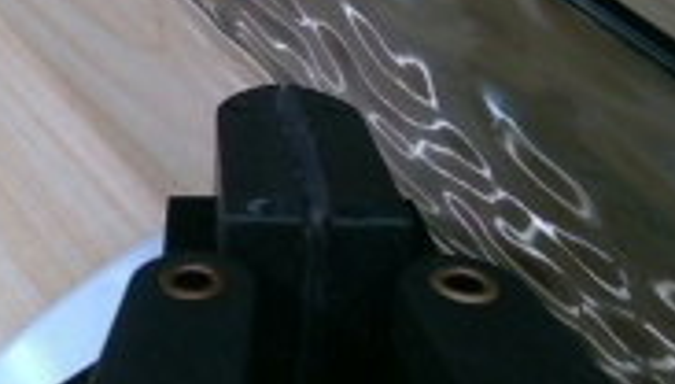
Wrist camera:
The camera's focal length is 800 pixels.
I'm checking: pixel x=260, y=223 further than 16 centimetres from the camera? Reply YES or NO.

NO

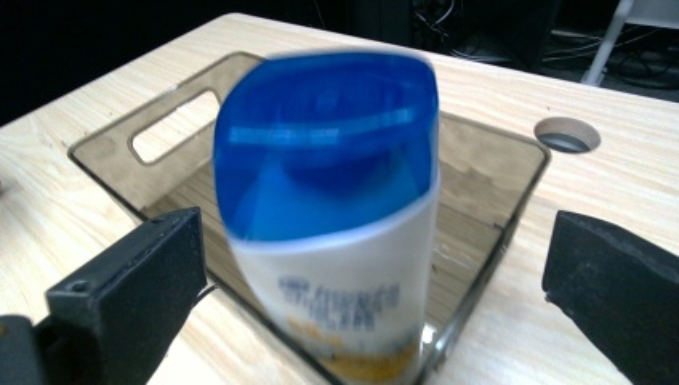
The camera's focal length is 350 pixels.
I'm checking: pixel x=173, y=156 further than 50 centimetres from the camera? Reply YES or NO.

NO

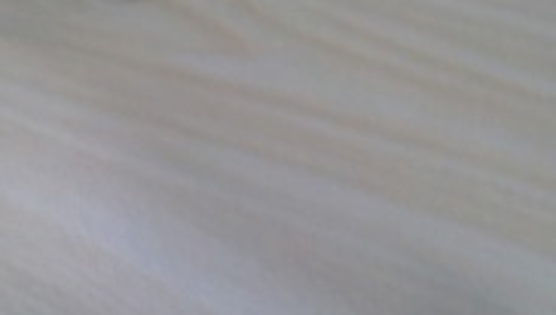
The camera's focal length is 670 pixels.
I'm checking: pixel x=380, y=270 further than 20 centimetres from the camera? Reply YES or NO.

NO

